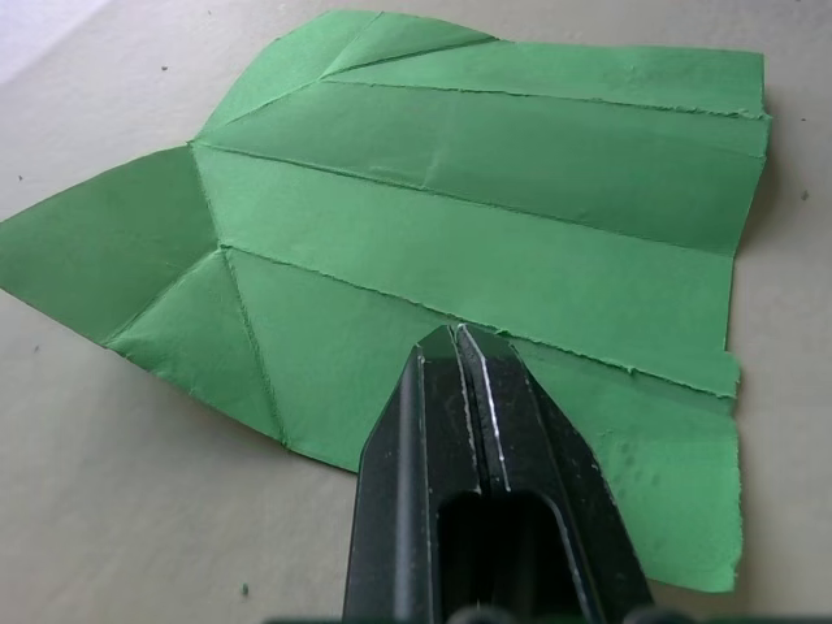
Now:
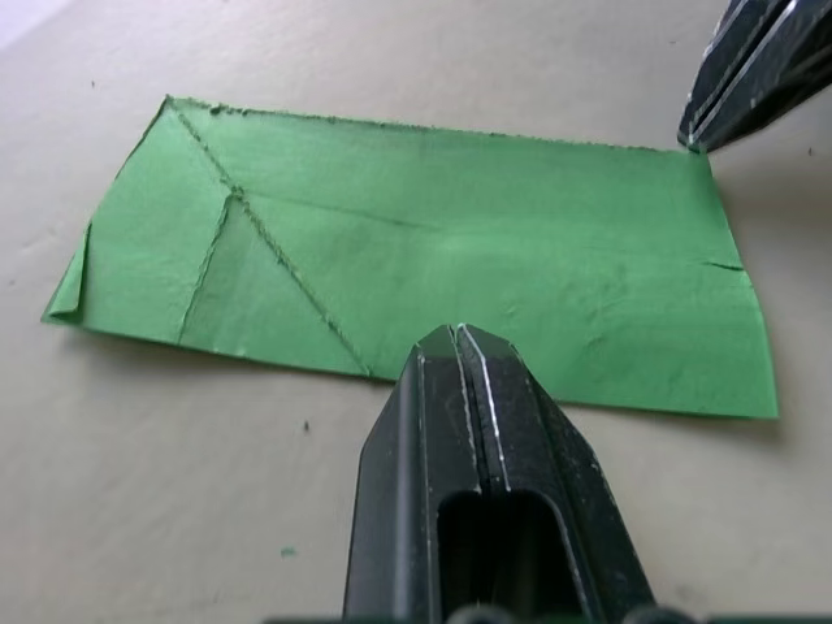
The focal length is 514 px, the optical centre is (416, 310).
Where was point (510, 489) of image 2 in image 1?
on the gripper
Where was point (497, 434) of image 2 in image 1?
on the gripper
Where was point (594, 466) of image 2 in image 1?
on the gripper
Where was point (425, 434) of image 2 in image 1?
on the gripper
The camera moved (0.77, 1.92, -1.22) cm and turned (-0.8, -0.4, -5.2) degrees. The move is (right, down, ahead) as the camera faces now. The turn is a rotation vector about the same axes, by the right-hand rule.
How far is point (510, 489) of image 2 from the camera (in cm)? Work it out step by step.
Same point in image 1: it moves with the camera, so can't triangulate
Depth ~ 5.7 cm
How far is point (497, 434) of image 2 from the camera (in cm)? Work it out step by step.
Same point in image 1: it moves with the camera, so can't triangulate
Depth ~ 6.3 cm
